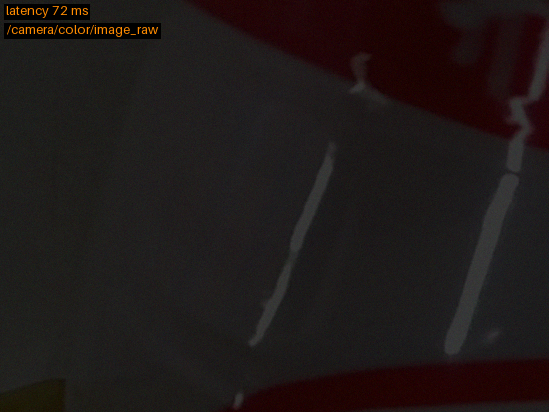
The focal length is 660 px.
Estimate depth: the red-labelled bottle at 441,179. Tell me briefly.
The red-labelled bottle at 441,179 sits about 73 millimetres away.
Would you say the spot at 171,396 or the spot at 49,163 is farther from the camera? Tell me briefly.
The spot at 49,163 is deeper.
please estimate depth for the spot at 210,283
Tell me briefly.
Roughly 71 millimetres.
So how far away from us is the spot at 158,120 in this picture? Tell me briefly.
84 millimetres or so.
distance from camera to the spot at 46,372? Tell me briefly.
111 millimetres.
